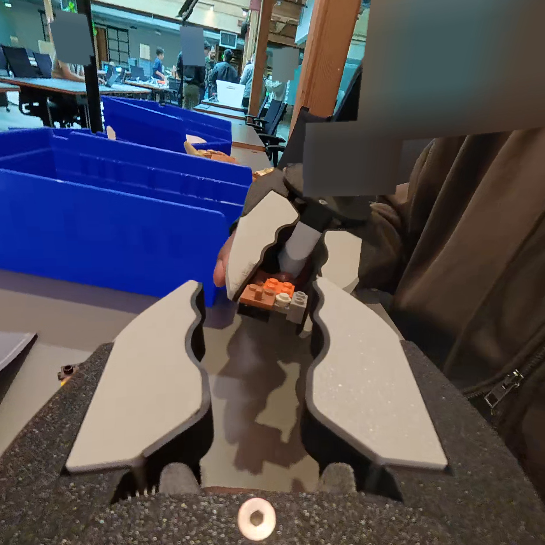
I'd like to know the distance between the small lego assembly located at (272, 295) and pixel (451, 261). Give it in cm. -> 21.6 cm
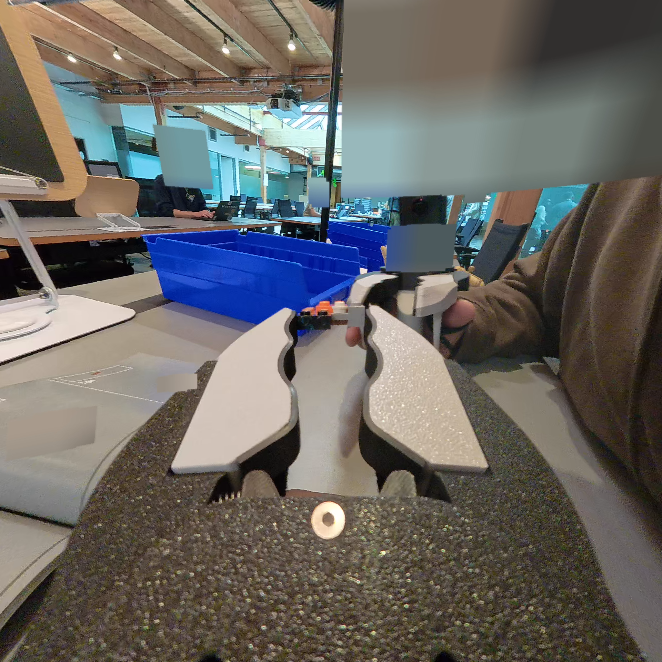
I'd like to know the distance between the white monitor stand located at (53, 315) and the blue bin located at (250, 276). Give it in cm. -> 26.8 cm
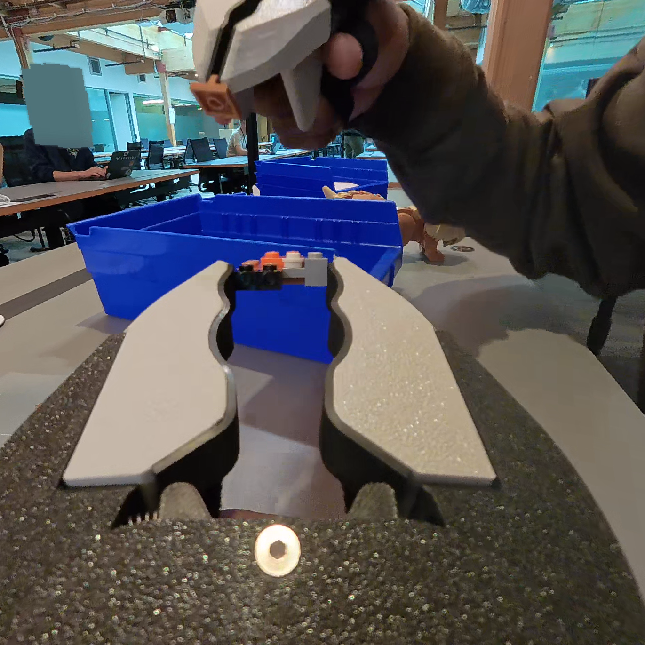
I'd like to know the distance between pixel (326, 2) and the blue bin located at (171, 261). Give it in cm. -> 23.5 cm
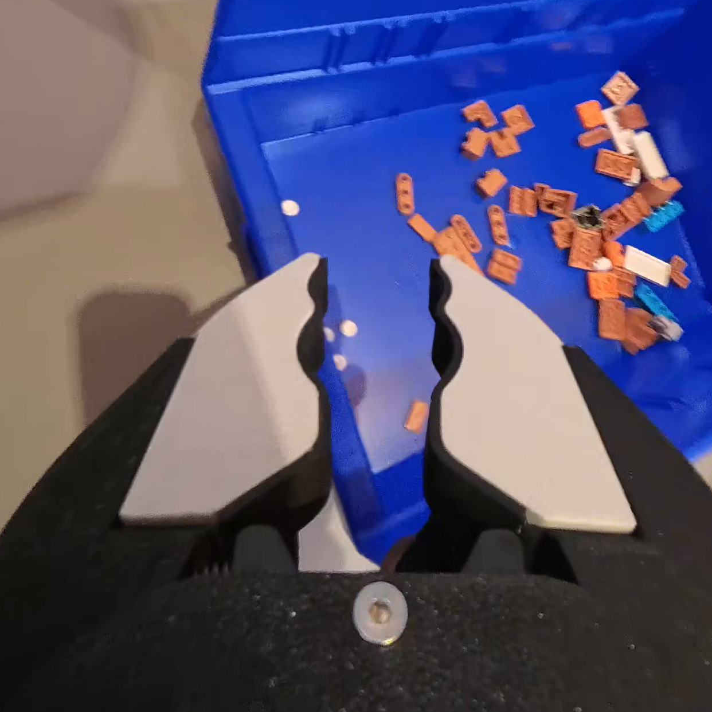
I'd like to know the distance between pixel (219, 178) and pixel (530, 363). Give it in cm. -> 20.2 cm
